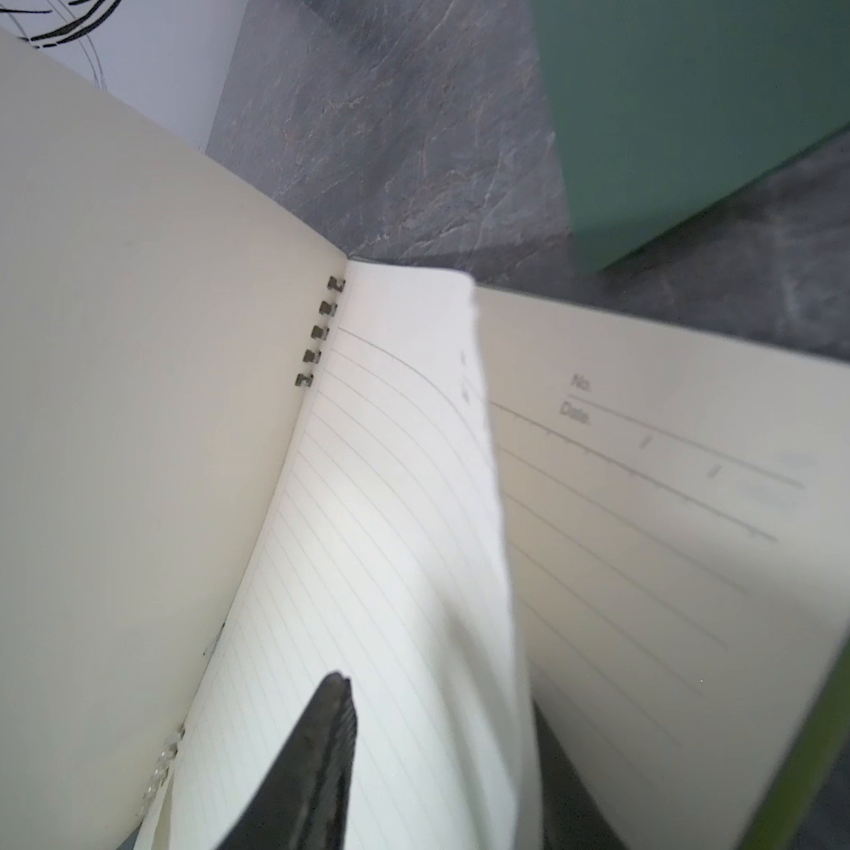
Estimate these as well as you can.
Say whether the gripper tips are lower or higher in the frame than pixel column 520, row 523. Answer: The gripper tips are lower in the frame.
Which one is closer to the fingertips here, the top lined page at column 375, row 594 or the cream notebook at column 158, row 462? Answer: Pretty sure it's the top lined page.
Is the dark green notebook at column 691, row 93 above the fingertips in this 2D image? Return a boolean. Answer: True.
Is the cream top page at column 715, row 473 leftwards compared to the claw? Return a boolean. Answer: False
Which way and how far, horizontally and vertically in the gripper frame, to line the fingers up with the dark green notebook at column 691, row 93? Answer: It's 0.054 m right and 0.101 m up.
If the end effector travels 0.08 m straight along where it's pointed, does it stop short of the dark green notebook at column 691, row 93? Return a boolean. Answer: False
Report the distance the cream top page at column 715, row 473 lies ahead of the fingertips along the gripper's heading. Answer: The cream top page at column 715, row 473 is 0.007 m ahead.
